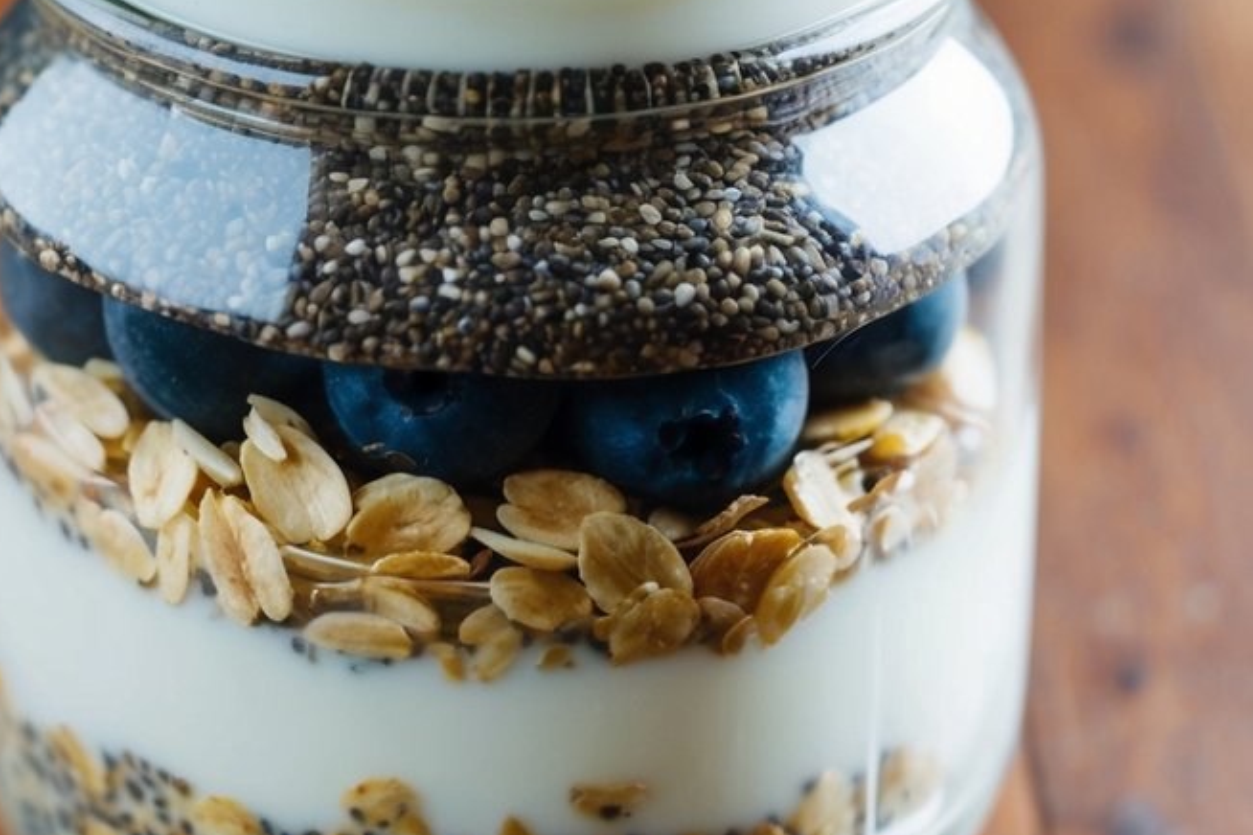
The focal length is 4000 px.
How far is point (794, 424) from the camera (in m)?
0.27
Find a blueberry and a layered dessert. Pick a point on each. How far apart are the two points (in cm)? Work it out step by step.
Blueberry: at (690, 431), depth: about 26.8 cm
Layered dessert: at (493, 315), depth: about 26.4 cm
Difference in the image plane: about 1.5 cm
Depth difference = 26.8 - 26.4 = 0.4 cm
Total distance = sqrt(difference in the image plane^2 + depth difference^2) = sqrt(1.5^2 + 0.4^2) = 1.6 cm
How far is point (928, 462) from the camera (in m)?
0.28
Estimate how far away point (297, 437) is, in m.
0.27
